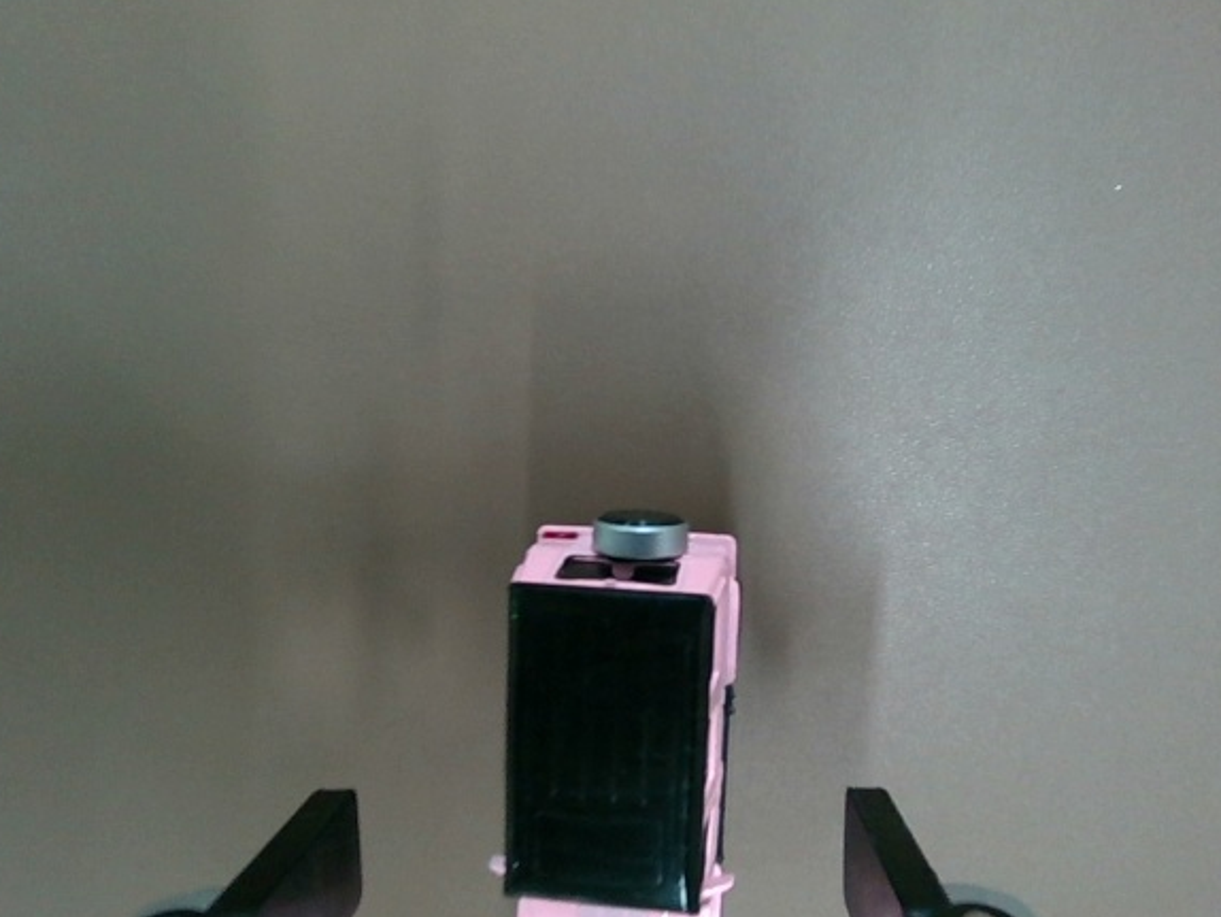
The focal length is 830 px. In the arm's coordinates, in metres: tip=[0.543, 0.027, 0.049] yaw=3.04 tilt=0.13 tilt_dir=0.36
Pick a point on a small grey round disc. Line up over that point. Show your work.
Small grey round disc: pixel (637, 535)
Where the gripper would land: (605, 798)
Offset right in the image ≈ 0.006 m
Offset up in the image ≈ 0.052 m
Image right, in the arm's axes = (cos(yaw), sin(yaw)) = (cos(3.04), sin(3.04)) = (-0.995, 0.101)
Image up, in the arm's axes = (-sin(yaw), cos(yaw)) = (-0.101, -0.995)
Move = offset right × image right + offset up × image up = 0.006 × (-0.995, 0.101) + 0.052 × (-0.101, -0.995) = (-0.011, -0.051) m
New position = tip + move = (0.543, 0.027) + (-0.011, -0.051) = (0.532, -0.024) m
Distance to move = √((-0.011)² + (-0.051)²) = 0.052 m
Lined up to begin with (within 0.02 m)? 0.052 ≥ 0.02, so no
